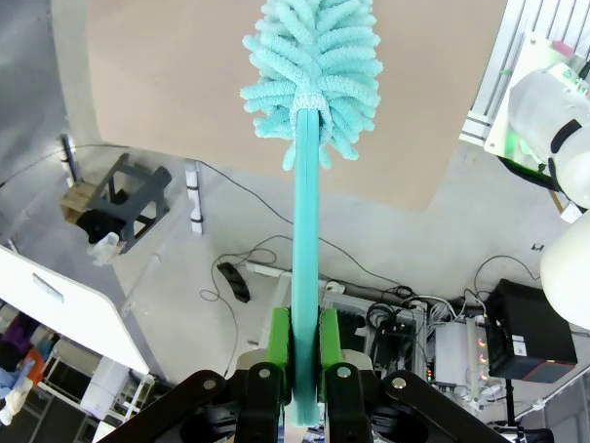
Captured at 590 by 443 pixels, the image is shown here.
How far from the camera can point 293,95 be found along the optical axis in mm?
154

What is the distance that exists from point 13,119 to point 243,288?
6.544ft

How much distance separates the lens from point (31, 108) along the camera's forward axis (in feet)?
5.575

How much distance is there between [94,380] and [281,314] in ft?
16.090

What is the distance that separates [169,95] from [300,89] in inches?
17.03

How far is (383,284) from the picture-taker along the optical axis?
193.5cm

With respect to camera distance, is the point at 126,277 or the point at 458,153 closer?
the point at 458,153

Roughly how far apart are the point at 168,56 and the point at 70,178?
1966 millimetres

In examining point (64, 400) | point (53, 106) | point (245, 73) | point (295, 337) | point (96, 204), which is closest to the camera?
point (295, 337)

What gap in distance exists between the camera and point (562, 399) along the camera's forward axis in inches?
94.30

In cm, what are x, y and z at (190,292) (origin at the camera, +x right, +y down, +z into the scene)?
(-75.7, 50.9, 246.4)

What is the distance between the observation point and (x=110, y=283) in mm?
2739

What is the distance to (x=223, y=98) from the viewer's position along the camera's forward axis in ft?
1.611

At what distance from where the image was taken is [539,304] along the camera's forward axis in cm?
157.7

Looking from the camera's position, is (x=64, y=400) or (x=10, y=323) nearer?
(x=10, y=323)

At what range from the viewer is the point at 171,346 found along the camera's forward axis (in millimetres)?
3265

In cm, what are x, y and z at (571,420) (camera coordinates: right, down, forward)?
(253.9, 180.9, 213.8)

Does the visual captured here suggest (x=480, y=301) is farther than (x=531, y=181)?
Yes

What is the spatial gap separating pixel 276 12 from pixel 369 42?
0.159ft

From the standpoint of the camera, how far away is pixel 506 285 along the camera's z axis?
1.663 metres

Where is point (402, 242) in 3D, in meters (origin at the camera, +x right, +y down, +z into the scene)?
(0.534, 0.103, 1.712)

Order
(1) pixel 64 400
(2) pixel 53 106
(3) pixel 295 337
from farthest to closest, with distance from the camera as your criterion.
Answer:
1. (1) pixel 64 400
2. (2) pixel 53 106
3. (3) pixel 295 337

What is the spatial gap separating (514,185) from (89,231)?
1.966 meters
